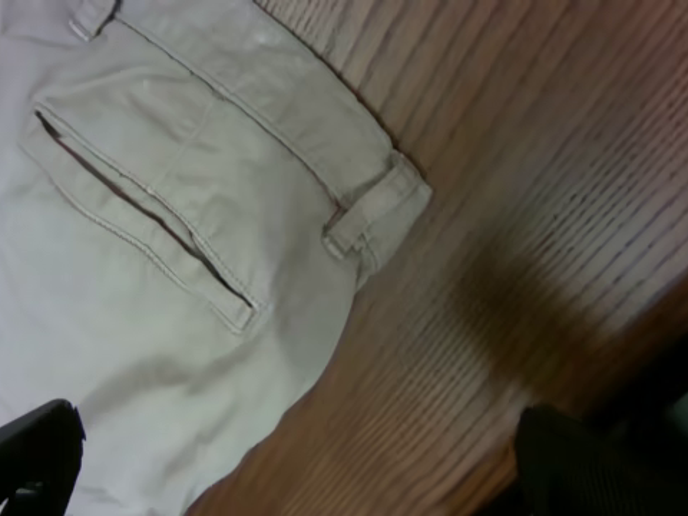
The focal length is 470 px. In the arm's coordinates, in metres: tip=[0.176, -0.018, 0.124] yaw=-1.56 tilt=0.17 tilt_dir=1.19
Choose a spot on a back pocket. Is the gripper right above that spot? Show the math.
Back pocket: pixel (138, 215)
Going straight down, the gripper lands at: (344, 230)
Error right in the image: about -0.104 m
Error up in the image: about 0.002 m
Image right, in the arm's axes = (cos(yaw), sin(yaw)) = (cos(-1.56), sin(-1.56)) = (0.011, -1.000)
Image up, in the arm's axes = (-sin(yaw), cos(yaw)) = (1.000, 0.011)
Move = error right * image right + error up * image up = -0.104 * (0.011, -1.000) + 0.002 * (1.000, 0.011) = (0.001, 0.104) m
Target = tip + move = (0.176, -0.018) + (0.001, 0.104) = (0.177, 0.086) m
Length of the move = sqrt(0.001^2 + 0.104^2) = 0.104 m
Lined up (within 0.02 m)? 0.104 >= 0.02, so no
